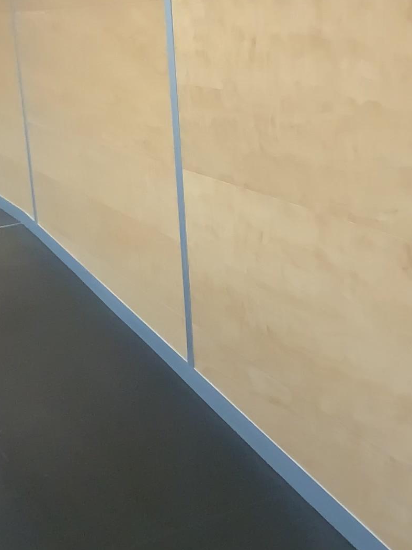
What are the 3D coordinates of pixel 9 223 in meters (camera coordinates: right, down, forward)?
(-1.05, -0.27, 4.39)

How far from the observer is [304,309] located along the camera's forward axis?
208 centimetres

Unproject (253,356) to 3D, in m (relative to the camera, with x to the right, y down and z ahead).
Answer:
(0.13, 0.22, 2.36)

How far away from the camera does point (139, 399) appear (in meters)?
2.67

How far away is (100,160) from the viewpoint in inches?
123

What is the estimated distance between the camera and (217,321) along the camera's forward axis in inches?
98.6

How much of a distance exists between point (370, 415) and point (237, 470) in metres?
0.55

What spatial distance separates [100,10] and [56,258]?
1325 millimetres

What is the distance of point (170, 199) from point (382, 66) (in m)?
1.11

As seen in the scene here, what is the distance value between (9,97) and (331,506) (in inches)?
109

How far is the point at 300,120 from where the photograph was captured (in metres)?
1.92

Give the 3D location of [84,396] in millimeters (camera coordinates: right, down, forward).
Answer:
(-390, 385, 2692)

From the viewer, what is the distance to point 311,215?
196cm

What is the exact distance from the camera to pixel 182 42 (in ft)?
7.72

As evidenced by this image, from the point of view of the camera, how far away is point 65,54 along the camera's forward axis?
3251 millimetres

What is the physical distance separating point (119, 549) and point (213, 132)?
1.10 metres

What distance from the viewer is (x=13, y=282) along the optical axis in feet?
11.7
